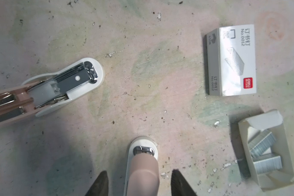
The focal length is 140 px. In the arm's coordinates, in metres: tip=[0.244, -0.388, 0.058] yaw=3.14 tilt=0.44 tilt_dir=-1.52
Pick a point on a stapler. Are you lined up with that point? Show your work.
Stapler: at (62, 84)
Spot straight below the gripper: (138, 152)
Offset right in the image: about -0.068 m
Offset up in the image: about 0.057 m
Image right, in the arm's axes = (cos(yaw), sin(yaw)) = (cos(3.14), sin(3.14)) = (-1.000, 0.002)
Image up, in the arm's axes = (-sin(yaw), cos(yaw)) = (-0.002, -1.000)
Move = offset right * image right + offset up * image up = -0.068 * (-1.000, 0.002) + 0.057 * (-0.002, -1.000) = (0.068, -0.057) m
Target = tip + move = (0.244, -0.388) + (0.068, -0.057) = (0.312, -0.445) m
Distance to move = sqrt(0.068^2 + (-0.057)^2) = 0.089 m
Lined up (within 0.02 m)? 0.089 >= 0.02, so no
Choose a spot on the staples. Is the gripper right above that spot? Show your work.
Staples: at (263, 154)
Spot straight below the gripper: (138, 152)
Offset right in the image: about 0.119 m
Offset up in the image: about -0.005 m
Image right, in the arm's axes = (cos(yaw), sin(yaw)) = (cos(3.14), sin(3.14)) = (-1.000, 0.002)
Image up, in the arm's axes = (-sin(yaw), cos(yaw)) = (-0.002, -1.000)
Move = offset right * image right + offset up * image up = 0.119 * (-1.000, 0.002) + (-0.005) * (-0.002, -1.000) = (-0.119, 0.005) m
Target = tip + move = (0.244, -0.388) + (-0.119, 0.005) = (0.125, -0.383) m
Distance to move = sqrt((-0.119)^2 + 0.005^2) = 0.119 m
Lined up (within 0.02 m)? 0.119 >= 0.02, so no
